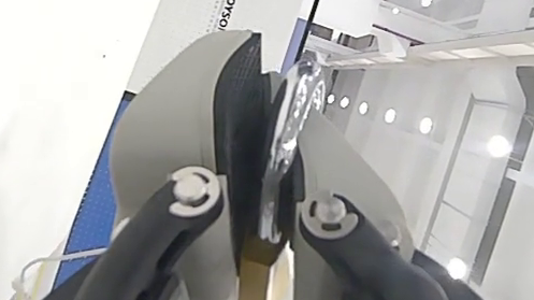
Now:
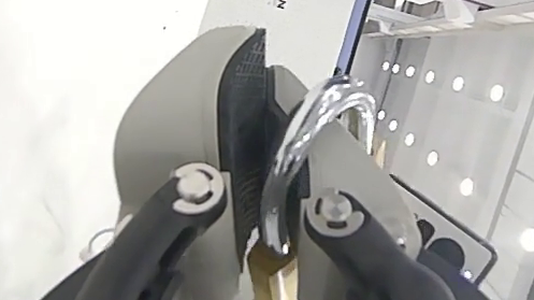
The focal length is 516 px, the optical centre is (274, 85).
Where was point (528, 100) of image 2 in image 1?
[454, 133]
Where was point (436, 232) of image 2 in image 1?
hidden
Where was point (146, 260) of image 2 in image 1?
on the gripper
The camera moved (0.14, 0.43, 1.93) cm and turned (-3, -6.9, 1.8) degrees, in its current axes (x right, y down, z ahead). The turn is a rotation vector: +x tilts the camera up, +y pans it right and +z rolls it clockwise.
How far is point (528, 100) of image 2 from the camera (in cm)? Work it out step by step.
In image 1: (454, 133)
Lens distortion: small
With the camera's turn undone = (454, 133) rotated by (3, 6.9, -1.8) degrees = (527, 101)
Shift in x = 527 - 528 = -1 px, too small to triangulate
Estimated depth ≈ 516.1 cm
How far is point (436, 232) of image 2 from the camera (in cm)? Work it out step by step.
In image 1: hidden, so can't triangulate
Estimated depth ≈ 25.2 cm
